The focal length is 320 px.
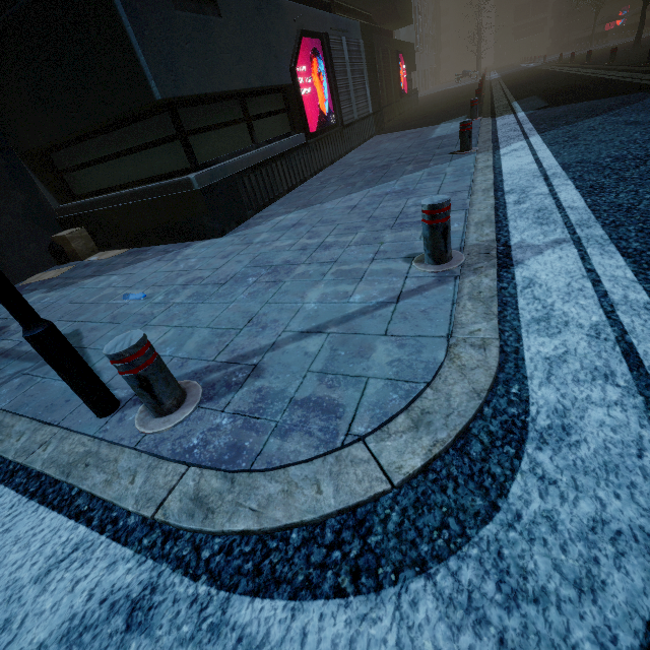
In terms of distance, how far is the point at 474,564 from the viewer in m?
1.16

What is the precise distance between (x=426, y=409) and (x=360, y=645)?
3.21 ft

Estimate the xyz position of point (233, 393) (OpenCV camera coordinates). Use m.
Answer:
(-0.60, 0.45, 2.14)

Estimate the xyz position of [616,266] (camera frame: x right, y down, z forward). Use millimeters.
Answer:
(2134, -427, 2375)

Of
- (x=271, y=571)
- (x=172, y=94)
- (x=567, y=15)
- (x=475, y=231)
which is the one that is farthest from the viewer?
(x=567, y=15)

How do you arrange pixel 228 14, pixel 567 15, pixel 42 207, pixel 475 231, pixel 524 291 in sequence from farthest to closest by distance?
1. pixel 567 15
2. pixel 42 207
3. pixel 228 14
4. pixel 475 231
5. pixel 524 291

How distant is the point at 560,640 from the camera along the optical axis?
959 millimetres

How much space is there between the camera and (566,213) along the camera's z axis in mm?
3287

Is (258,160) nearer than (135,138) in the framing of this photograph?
No

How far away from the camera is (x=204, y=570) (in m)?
1.37

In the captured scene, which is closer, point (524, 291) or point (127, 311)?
point (524, 291)

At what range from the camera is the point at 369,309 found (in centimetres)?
259

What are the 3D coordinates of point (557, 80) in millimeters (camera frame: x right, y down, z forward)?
(10426, -10974, 14602)

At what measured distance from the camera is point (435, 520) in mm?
1321

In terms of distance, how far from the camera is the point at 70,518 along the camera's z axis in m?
1.74

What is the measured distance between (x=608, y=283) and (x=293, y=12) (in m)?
9.01

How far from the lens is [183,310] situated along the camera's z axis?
3.42m

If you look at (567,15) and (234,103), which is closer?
(234,103)

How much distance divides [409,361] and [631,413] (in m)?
1.03

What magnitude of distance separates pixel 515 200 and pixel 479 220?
801mm

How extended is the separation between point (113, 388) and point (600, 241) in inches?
162

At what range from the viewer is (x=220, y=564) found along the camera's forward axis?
138 centimetres

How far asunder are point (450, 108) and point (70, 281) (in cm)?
1700
